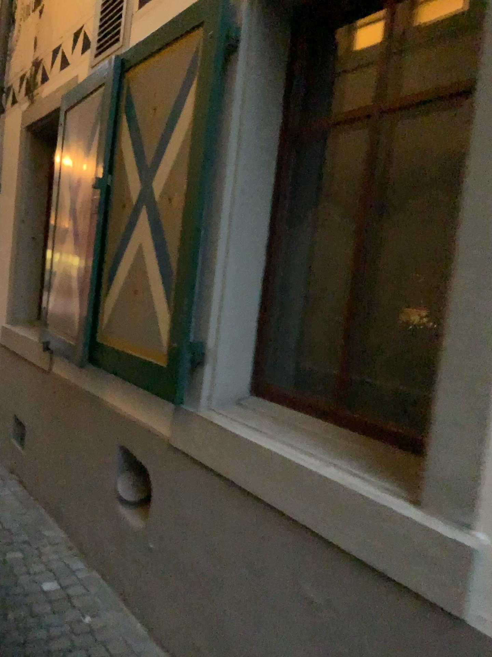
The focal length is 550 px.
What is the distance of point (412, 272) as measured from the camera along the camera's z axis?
1578 millimetres

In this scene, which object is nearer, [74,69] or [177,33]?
[177,33]

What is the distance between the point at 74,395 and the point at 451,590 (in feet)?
7.71

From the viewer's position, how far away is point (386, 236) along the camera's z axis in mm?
1672

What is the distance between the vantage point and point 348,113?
189 centimetres

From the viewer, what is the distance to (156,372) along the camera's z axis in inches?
84.8

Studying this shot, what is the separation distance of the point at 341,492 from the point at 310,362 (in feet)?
1.97

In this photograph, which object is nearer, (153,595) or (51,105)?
(153,595)

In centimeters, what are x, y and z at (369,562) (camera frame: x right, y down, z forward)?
(29, 57, 130)

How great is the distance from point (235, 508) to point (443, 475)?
77 cm

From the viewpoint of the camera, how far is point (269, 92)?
6.61 feet

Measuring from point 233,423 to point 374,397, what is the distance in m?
0.47

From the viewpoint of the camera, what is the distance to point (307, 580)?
57.5 inches

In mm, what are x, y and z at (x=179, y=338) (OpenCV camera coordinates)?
(-237, 63, 1970)

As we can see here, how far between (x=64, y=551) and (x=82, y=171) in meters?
2.04

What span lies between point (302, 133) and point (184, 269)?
67cm

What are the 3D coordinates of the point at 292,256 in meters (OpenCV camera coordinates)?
(0.19, -0.26, 2.17)

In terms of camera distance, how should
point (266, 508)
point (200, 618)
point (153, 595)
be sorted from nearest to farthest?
point (266, 508)
point (200, 618)
point (153, 595)

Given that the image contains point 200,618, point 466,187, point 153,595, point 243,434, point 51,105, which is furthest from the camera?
point 51,105

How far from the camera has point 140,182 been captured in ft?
7.66

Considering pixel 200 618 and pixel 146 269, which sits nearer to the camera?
pixel 200 618

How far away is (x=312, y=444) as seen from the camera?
1606 millimetres

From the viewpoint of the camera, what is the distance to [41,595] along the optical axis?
91.5 inches
